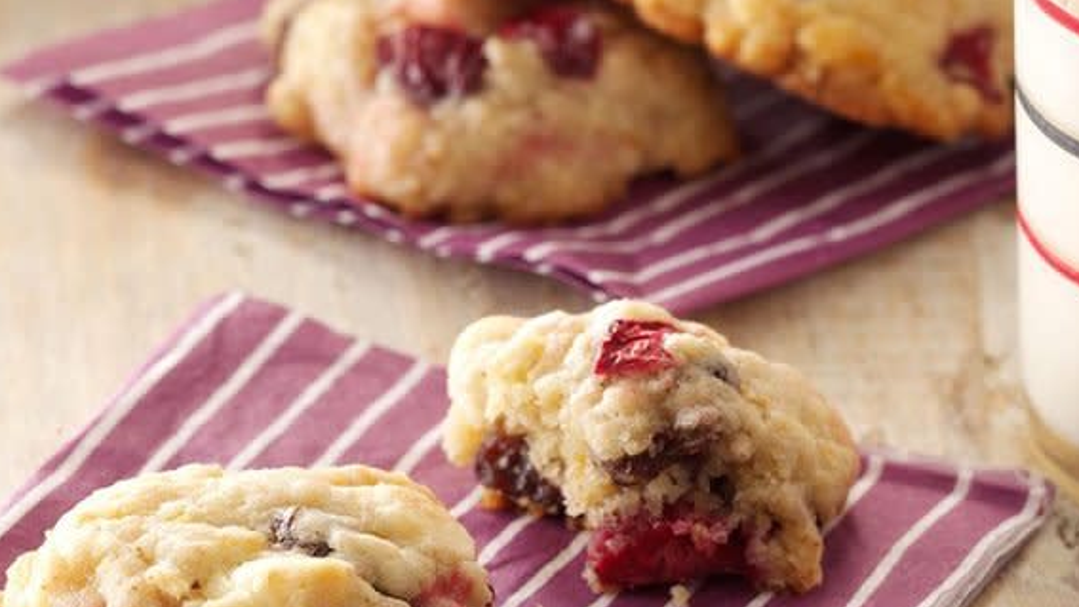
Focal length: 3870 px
(1) How big is the broken cookie half along its longest side in cm? Answer in JSON.
Solution: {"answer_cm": 5.1}
(2) So which is further, the purple striped napkin located at x=606, y=257 or the broken cookie half? Answer in JSON.
Solution: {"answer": "purple striped napkin"}
(3) Is it the stack of cookie or the dried cranberry piece located at x=665, y=550 that's closer to the camera? Answer in JSON.
Solution: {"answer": "dried cranberry piece"}
(4) How long is the dried cranberry piece located at x=665, y=550, as best you can tell in cm? Answer in JSON.
Solution: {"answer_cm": 1.9}
